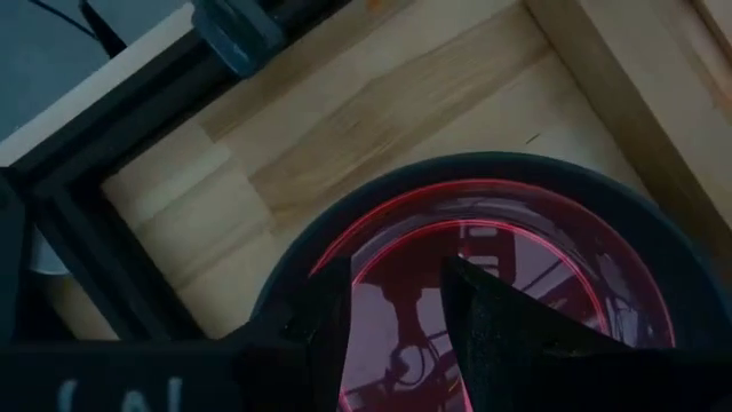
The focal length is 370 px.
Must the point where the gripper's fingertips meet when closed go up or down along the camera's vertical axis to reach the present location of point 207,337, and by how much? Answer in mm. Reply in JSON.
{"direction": "down", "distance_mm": 41}

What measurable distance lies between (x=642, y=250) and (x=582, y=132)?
0.178ft

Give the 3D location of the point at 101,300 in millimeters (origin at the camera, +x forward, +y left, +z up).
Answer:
(156, 114, -39)

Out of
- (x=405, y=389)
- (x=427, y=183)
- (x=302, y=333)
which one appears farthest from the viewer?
(x=405, y=389)

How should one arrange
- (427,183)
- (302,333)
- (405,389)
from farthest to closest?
(405,389)
(427,183)
(302,333)

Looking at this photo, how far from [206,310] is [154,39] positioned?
0.121 m

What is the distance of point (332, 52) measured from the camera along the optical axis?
6.47 inches

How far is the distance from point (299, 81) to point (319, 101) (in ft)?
0.042

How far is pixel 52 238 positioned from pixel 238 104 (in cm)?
9.7

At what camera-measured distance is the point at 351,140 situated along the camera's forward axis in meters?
0.167

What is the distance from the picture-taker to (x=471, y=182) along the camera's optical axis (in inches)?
5.77

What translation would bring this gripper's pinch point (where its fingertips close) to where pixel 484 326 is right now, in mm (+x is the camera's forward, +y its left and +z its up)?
(-33, -14, -5)

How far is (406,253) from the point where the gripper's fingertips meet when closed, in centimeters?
5.3

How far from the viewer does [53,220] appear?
156 mm

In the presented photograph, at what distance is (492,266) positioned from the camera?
161 mm

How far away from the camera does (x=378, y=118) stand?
166 mm

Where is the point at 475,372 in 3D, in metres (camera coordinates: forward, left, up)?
(0.082, -0.024, -0.036)

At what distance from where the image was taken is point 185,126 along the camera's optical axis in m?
0.171

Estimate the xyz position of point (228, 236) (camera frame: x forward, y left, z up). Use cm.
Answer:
(17.3, 6.6, -1.2)

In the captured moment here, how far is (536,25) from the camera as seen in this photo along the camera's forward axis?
15.8 centimetres

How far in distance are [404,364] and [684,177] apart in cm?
13.5

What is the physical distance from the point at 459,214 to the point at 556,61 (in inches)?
3.10

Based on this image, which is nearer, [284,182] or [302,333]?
[302,333]

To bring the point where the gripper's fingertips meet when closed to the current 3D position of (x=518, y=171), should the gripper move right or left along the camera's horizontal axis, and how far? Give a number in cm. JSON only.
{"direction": "right", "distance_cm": 4.7}

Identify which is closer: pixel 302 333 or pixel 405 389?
pixel 302 333

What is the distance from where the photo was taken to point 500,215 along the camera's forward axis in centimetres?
15.6
